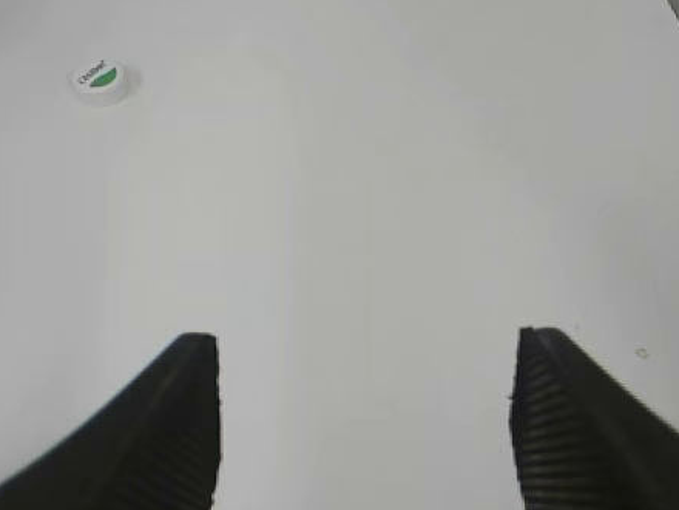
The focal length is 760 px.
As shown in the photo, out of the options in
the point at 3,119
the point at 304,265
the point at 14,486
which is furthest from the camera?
the point at 3,119

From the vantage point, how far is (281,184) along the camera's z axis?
16.57 inches

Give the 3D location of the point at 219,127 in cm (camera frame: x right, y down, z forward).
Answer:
(-7.0, -7.5, 44.6)

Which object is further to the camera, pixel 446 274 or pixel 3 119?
pixel 3 119

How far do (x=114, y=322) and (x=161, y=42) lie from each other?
20.5 cm

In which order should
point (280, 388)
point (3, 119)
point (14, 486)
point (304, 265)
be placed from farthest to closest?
1. point (3, 119)
2. point (304, 265)
3. point (280, 388)
4. point (14, 486)

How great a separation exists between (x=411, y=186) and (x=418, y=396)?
0.411ft

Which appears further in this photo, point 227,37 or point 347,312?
point 227,37

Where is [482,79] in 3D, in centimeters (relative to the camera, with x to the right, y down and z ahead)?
(9.0, -11.1, 47.1)

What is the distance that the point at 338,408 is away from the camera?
1.142ft

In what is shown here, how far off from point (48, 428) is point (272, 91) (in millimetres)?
229

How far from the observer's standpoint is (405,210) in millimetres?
412

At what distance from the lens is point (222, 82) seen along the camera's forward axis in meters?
0.467

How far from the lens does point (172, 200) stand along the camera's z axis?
0.414 m

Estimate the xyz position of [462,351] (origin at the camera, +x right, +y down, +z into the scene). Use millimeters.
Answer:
(59, 47, 365)

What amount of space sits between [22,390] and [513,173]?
27.4 centimetres

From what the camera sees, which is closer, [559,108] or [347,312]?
[347,312]

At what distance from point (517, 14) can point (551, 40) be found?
3.2 centimetres

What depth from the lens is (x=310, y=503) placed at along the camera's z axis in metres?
0.325

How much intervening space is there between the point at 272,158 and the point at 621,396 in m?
0.353

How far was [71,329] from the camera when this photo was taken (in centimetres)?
36.9

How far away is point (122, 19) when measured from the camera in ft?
1.636

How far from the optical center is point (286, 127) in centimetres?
44.6
